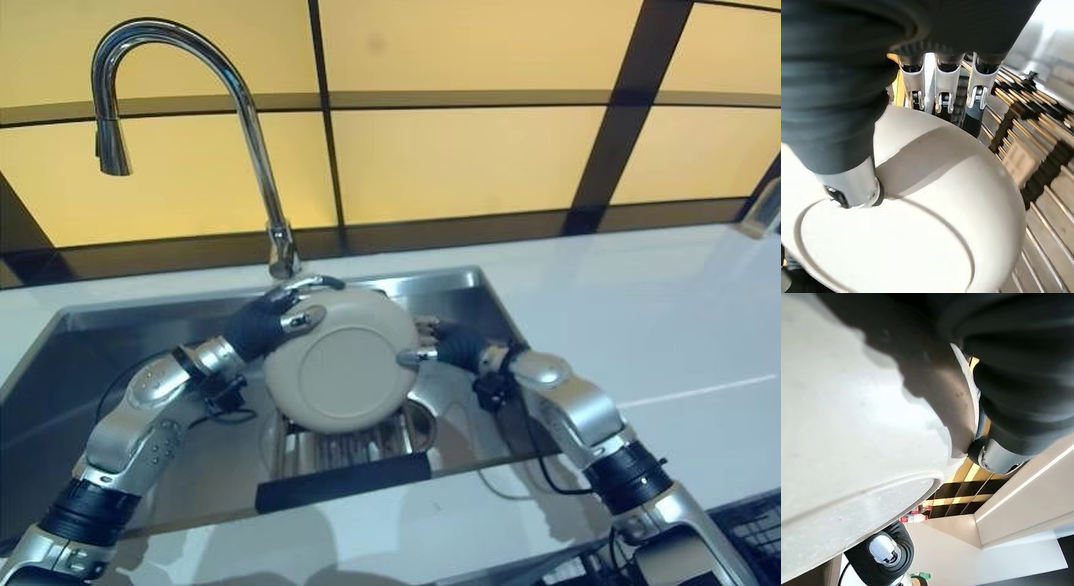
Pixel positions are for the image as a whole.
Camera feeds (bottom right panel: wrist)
[request] how far away is pixel (x=999, y=383) from the camera in this shot
(in cm) Roughly is fine. Just the number.
[reply] 6
[request] How much distance separates the camera from pixel (x=814, y=490), in cm? Roughly is fine. Just the number.
[reply] 7
[request] What's the distance between pixel (x=814, y=490) and pixel (x=977, y=308), in cm? Roughly is fine. Just the number.
[reply] 7
[request] What is the distance between the camera and pixel (x=839, y=455), in cm? Roughly is fine. Just the number.
[reply] 6
